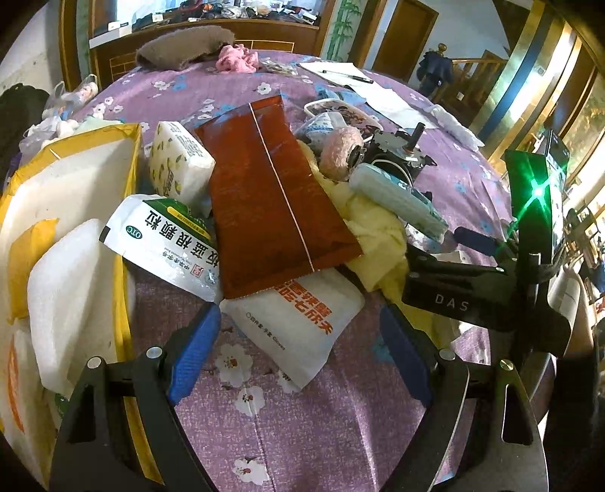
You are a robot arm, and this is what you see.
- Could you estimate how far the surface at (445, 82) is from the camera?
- I'd estimate 215.6 centimetres.
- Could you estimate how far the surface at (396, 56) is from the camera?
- I'd estimate 289.4 centimetres.
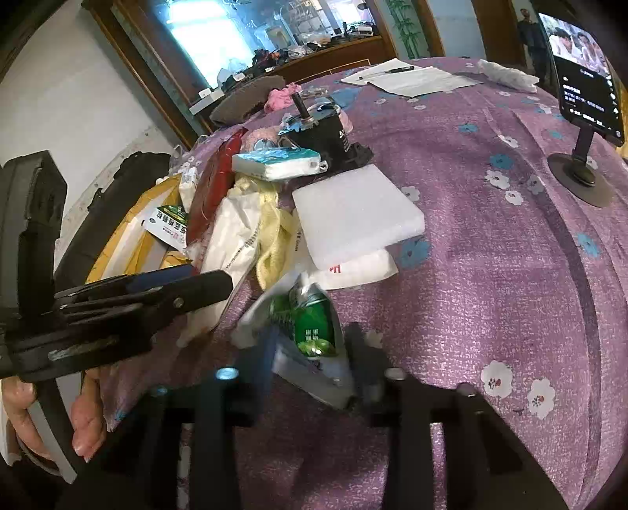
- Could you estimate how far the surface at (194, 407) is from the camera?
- I'd estimate 6.1 centimetres.
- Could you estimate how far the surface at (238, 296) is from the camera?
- I'd estimate 17.0 centimetres.
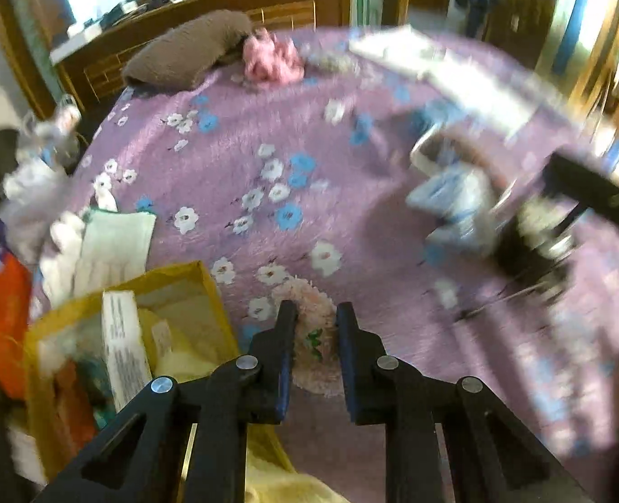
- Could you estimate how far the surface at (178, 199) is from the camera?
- I'd estimate 23.7 centimetres.
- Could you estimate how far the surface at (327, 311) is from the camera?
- I'd estimate 12.3 centimetres.
